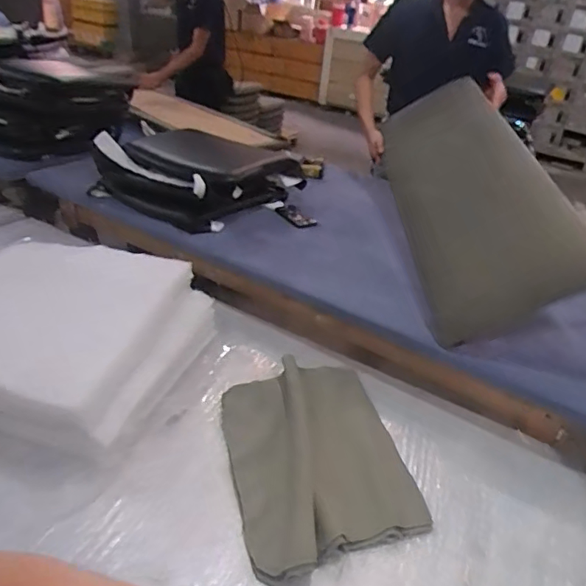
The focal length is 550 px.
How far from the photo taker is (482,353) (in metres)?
1.268

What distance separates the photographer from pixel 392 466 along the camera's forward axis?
105.4cm

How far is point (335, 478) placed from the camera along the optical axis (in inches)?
41.21

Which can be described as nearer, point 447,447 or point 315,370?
point 447,447

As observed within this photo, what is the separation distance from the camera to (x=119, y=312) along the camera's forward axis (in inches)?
54.39

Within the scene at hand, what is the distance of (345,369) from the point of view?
1356 mm

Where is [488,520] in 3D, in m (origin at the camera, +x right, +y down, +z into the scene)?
(0.368, 0.427, 1.020)

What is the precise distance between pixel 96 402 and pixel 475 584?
2.500 feet

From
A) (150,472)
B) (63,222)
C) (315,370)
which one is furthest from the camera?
(63,222)

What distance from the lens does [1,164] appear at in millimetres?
1965

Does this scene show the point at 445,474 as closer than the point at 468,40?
Yes

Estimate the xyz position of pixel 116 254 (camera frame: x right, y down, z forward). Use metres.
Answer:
(-0.472, -0.102, 1.470)

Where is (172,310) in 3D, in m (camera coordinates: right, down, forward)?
(-0.307, 0.045, 1.389)

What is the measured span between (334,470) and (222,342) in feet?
1.508

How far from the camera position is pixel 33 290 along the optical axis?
53.71 inches

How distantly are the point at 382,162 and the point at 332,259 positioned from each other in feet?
2.376

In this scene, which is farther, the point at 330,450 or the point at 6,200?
the point at 6,200

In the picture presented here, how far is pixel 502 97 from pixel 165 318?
1.425 meters

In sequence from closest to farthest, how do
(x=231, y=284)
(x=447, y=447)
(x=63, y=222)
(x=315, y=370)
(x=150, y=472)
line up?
(x=150, y=472) → (x=447, y=447) → (x=315, y=370) → (x=231, y=284) → (x=63, y=222)

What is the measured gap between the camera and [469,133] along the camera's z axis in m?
1.692

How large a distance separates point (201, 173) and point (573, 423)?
48.06 inches

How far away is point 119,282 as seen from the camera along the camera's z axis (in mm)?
1429

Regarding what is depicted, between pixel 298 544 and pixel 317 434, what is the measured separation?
28.0 cm
